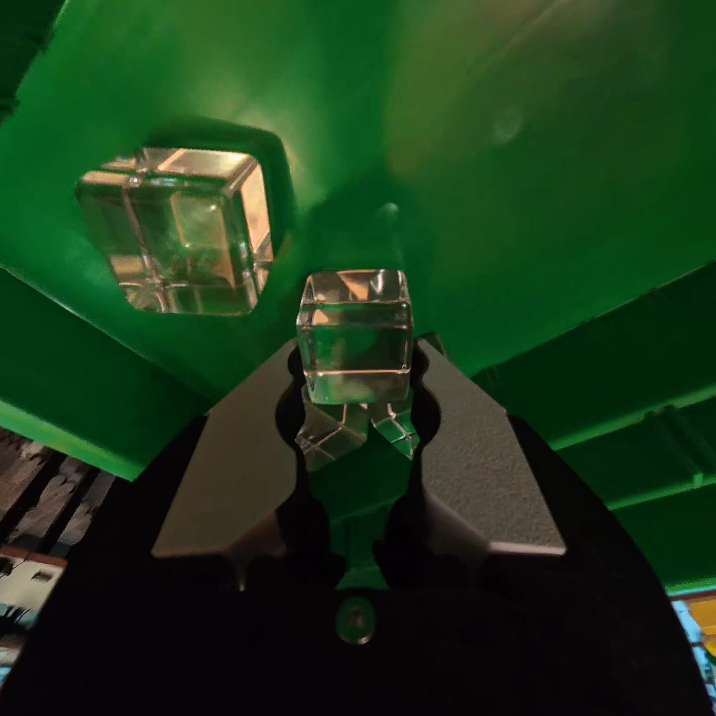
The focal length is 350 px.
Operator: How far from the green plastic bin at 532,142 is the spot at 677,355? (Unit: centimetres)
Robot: 9.0
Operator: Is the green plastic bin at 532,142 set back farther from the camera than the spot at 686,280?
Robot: no
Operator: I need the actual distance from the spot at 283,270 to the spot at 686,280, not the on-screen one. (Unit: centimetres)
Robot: 15.8
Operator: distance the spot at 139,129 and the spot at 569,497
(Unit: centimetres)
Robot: 15.2
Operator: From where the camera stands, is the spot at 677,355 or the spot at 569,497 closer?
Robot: spot at 569,497
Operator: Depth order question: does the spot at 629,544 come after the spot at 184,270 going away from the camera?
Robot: no
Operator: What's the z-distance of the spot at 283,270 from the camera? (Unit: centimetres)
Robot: 14.0
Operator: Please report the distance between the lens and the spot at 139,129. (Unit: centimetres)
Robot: 11.1
